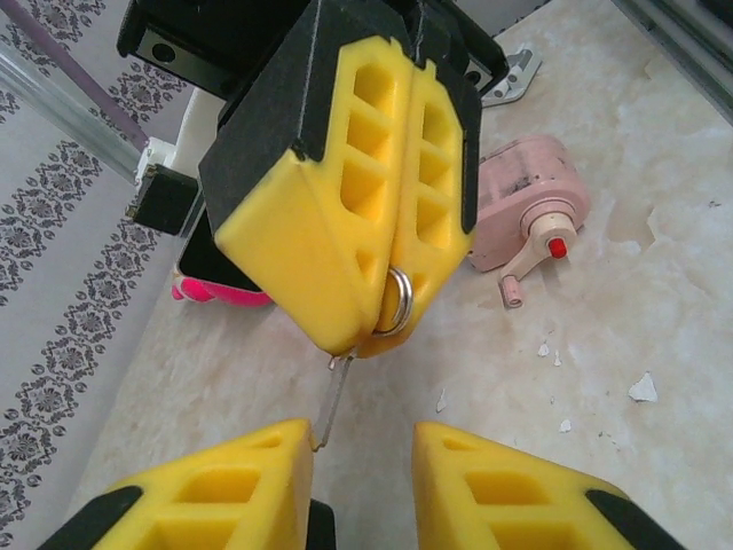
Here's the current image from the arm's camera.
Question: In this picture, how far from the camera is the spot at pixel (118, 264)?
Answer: Depth: 27.8 in.

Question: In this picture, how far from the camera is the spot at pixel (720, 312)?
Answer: Depth: 8.8 in.

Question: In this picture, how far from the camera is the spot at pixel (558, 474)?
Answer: Depth: 2.7 in.

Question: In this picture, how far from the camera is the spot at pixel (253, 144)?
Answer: Depth: 3.7 in.

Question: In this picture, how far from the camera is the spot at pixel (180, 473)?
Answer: Depth: 2.7 in.

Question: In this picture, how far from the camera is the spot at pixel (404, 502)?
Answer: Depth: 10.6 in.

